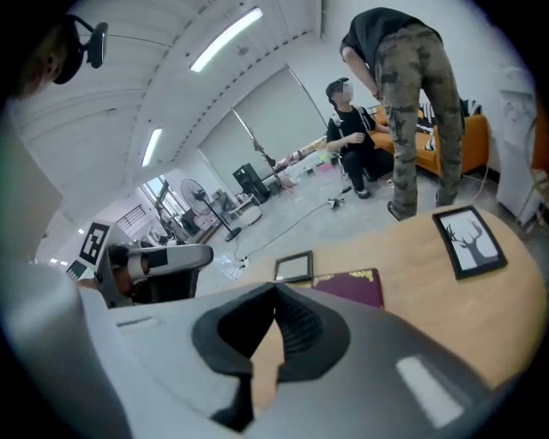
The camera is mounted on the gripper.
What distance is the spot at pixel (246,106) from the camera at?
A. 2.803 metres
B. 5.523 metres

A

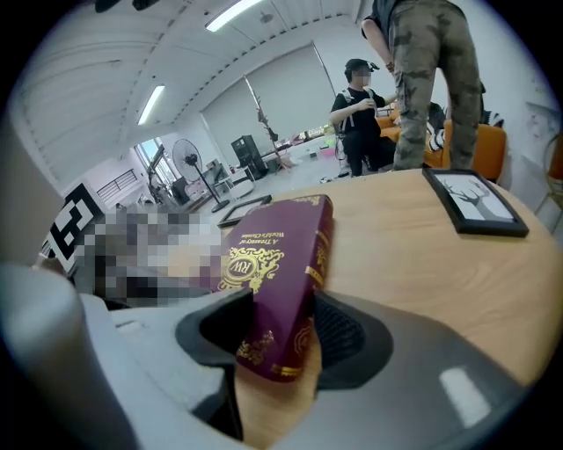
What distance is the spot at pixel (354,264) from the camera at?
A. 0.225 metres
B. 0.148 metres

B

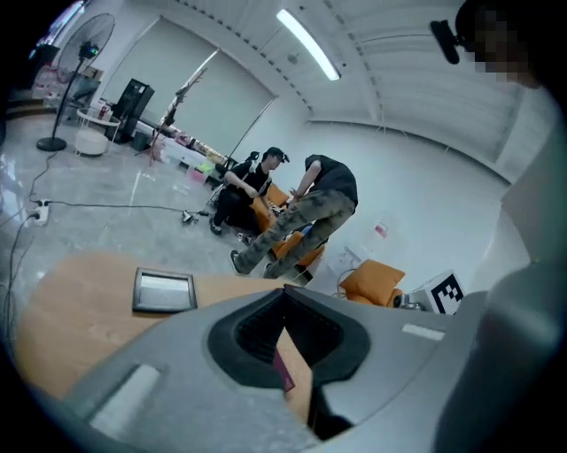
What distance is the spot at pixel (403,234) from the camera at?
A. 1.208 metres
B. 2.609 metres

A

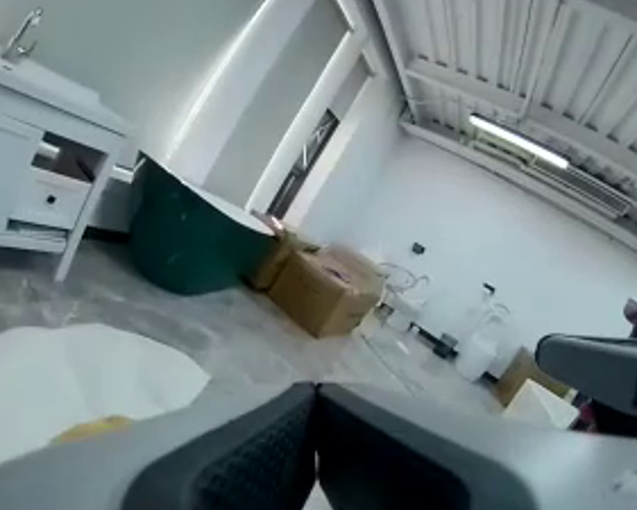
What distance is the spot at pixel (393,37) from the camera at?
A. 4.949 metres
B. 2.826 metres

B

